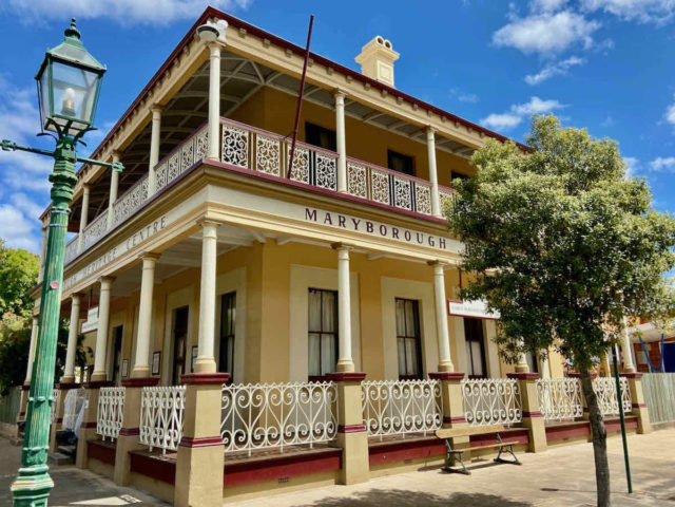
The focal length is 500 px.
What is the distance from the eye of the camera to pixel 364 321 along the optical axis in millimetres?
11555

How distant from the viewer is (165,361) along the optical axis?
43.3ft

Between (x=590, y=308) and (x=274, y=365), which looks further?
(x=274, y=365)

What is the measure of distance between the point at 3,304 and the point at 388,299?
28357 mm

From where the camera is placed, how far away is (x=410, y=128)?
13125 millimetres

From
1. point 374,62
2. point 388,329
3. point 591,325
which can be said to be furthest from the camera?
point 374,62

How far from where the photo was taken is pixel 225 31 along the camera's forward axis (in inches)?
329

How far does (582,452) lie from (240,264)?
323 inches

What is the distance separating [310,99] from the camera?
11.5 meters

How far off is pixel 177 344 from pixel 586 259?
1045 cm

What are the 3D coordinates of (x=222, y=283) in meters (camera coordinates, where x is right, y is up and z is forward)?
(-2.57, -0.67, 11.23)

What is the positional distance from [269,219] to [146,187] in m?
3.52

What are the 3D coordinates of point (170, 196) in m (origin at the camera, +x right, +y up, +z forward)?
(-2.90, 0.98, 8.74)

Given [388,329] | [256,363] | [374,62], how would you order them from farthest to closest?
[374,62] > [388,329] > [256,363]

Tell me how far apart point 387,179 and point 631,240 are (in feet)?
18.9

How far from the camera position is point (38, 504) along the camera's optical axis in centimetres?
354

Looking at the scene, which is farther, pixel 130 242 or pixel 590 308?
pixel 130 242

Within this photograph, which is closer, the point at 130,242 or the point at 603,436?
the point at 603,436

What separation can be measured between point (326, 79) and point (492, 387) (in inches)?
318

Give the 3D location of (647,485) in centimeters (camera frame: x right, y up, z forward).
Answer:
(467, -350, 762)

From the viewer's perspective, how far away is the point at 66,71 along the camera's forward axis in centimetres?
409

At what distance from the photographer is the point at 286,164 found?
9.35 m

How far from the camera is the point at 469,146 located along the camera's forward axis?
12.7m
